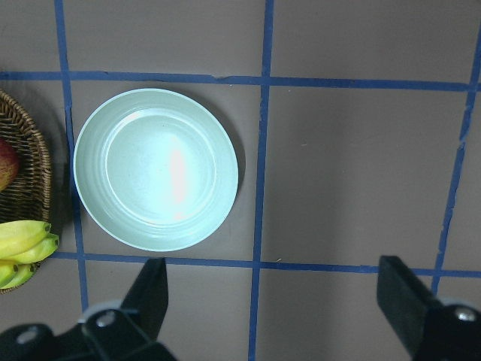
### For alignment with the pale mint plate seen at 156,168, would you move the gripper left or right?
left

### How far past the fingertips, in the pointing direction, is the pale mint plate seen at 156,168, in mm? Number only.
274

